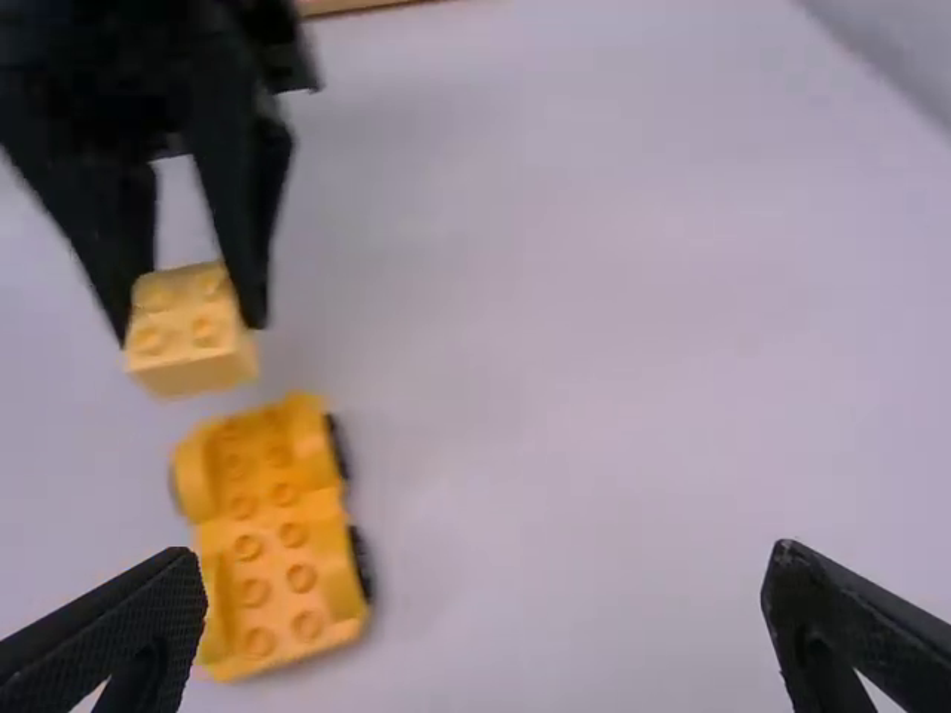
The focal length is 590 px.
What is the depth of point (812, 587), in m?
0.08
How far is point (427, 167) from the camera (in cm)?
34.0
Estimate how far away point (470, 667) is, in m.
0.20
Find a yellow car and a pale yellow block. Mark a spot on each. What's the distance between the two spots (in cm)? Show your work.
Yellow car: pixel (259, 476), depth: about 21.6 cm
Pale yellow block: pixel (189, 345), depth: about 16.8 cm
Offset across the image: about 4.7 cm
Depth offset = 21.6 - 16.8 = 4.8 cm
Total distance = sqrt(offset across the image^2 + depth offset^2) = sqrt(4.7^2 + 4.8^2) = 6.7 cm
